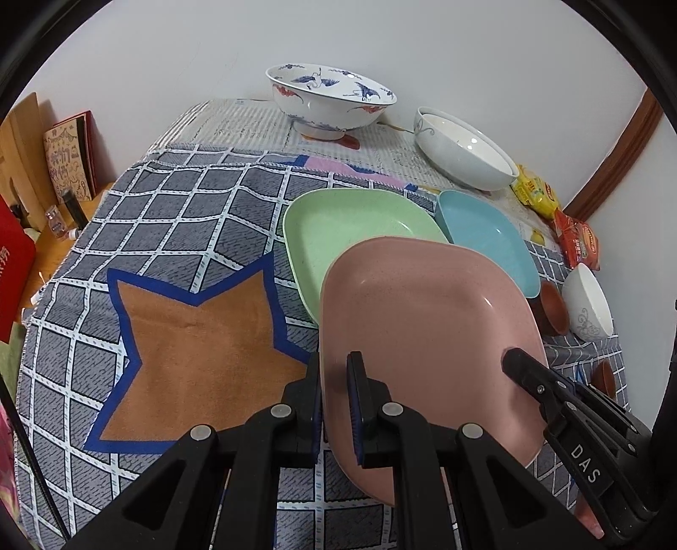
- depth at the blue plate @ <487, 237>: 28.2 cm.
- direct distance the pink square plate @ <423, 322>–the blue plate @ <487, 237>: 20.6 cm.
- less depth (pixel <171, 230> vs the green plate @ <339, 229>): Pixel <171, 230>.
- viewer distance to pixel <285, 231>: 17.8 cm.
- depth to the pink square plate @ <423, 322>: 15.6 cm.
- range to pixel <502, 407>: 12.8 cm.
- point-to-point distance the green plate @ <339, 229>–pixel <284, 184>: 7.0 cm.
